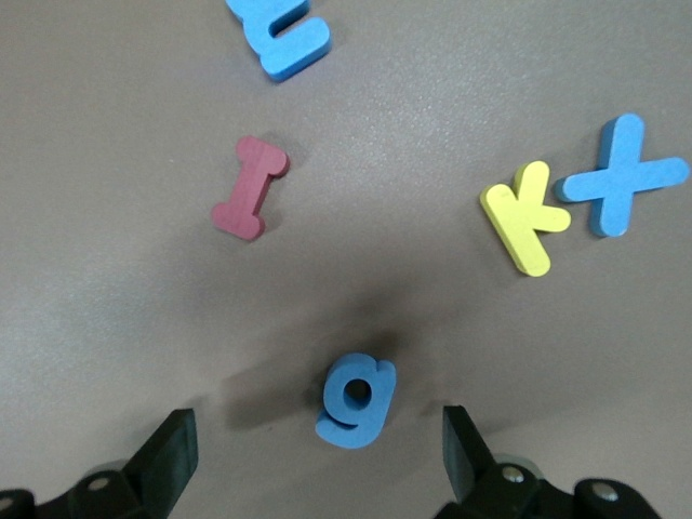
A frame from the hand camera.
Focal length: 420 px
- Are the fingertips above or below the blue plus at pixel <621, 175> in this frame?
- below
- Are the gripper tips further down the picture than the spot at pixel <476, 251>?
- yes
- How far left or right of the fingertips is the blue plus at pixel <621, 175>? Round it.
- right 10 centimetres
